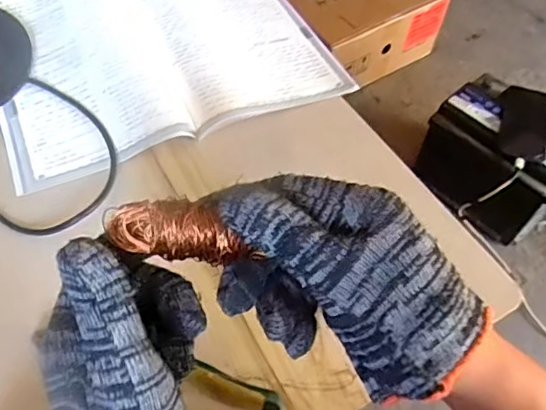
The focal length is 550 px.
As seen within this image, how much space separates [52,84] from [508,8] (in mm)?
1208

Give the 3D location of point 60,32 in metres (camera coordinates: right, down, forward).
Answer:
(-0.230, -0.187, 0.589)

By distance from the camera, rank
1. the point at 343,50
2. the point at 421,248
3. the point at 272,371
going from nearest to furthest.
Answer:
the point at 421,248 → the point at 272,371 → the point at 343,50

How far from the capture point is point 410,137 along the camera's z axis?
3.920 ft

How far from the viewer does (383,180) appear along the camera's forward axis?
1.807 feet

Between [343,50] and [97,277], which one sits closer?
[97,277]

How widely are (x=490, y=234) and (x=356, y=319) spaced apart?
0.850 meters

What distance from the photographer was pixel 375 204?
0.247 meters

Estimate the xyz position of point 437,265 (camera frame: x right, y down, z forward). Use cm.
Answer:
(7.1, 2.6, 24.3)

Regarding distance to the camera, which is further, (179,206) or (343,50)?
(343,50)

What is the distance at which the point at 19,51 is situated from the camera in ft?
1.898

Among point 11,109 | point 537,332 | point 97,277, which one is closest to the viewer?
point 97,277

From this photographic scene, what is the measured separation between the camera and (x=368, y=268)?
237mm

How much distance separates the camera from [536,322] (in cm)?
93.7

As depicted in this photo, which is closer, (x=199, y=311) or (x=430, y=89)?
(x=199, y=311)

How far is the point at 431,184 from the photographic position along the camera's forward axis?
1052 mm

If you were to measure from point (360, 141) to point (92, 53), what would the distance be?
297 millimetres

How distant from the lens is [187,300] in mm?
260

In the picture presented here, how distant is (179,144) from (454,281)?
369 mm

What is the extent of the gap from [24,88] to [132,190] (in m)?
0.175

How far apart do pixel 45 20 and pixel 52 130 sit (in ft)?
0.453

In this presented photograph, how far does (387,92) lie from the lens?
48.40 inches

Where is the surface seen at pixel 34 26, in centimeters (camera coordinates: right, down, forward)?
(-26.1, -19.5, 59.2)
